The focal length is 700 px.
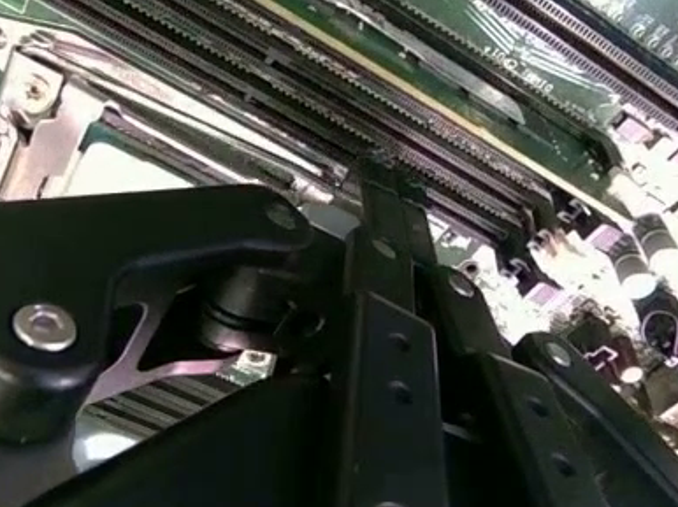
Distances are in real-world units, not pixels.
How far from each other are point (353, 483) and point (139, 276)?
40 mm

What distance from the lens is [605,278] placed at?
0.18 m

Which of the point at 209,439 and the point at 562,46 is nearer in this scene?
the point at 209,439

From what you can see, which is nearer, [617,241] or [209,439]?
[209,439]

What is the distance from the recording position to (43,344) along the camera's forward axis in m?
0.07

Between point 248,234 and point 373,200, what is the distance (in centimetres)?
4.1

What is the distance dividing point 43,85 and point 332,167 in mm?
66

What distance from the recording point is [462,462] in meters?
0.09

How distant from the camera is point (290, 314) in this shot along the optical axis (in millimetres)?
112

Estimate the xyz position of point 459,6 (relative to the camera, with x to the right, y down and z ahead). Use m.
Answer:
(0.024, -0.050, 0.141)

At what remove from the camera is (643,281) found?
17.2cm

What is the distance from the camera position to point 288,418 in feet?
0.26

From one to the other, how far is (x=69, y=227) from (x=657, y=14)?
0.394 feet

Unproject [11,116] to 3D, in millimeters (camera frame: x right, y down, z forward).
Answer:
(-74, -31, 156)

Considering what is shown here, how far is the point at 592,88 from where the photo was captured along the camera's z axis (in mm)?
150

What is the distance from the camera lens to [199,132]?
0.16 metres

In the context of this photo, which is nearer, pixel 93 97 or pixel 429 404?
pixel 429 404

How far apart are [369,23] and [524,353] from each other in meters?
0.07

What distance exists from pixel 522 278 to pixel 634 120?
43 millimetres

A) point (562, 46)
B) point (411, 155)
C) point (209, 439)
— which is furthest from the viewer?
point (411, 155)

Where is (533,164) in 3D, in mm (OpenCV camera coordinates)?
(41, -19, 147)

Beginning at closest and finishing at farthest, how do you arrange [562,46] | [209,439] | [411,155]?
1. [209,439]
2. [562,46]
3. [411,155]

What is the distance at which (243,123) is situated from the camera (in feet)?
0.52
